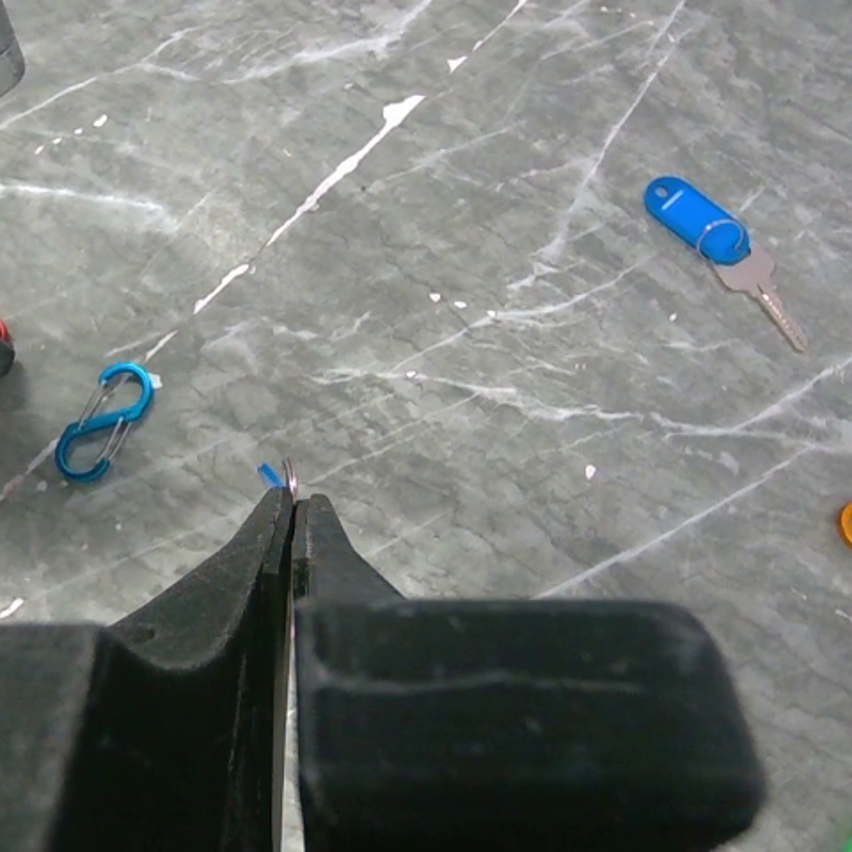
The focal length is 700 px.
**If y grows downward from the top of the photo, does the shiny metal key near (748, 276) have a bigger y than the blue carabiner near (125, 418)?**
no

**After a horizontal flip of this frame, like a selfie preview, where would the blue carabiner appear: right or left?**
right

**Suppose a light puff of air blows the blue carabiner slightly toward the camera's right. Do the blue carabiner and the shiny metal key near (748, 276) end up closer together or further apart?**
closer together

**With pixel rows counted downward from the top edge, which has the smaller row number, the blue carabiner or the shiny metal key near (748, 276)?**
the shiny metal key

